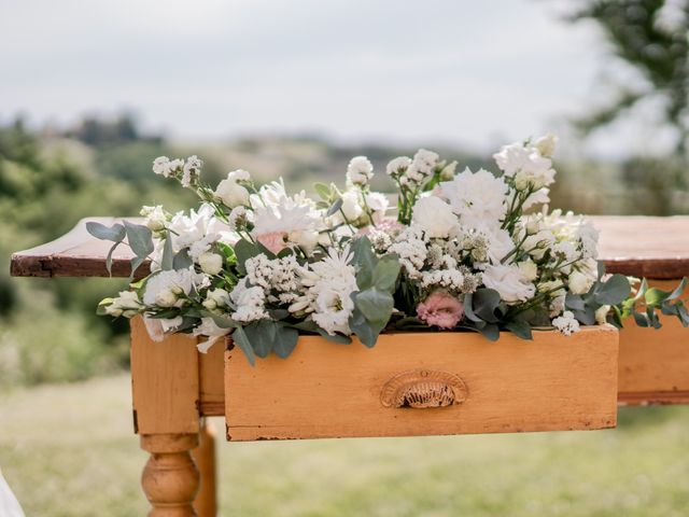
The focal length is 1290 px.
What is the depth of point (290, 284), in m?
1.328
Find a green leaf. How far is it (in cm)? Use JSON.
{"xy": [364, 262], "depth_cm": 132.3}
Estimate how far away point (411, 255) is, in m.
1.334
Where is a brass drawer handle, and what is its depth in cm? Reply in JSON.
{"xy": [423, 389], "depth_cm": 135.3}
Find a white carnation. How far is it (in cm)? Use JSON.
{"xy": [476, 197], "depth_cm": 138.7}
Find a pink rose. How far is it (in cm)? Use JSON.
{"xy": [440, 309], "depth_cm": 136.8}
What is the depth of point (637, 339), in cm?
158.1
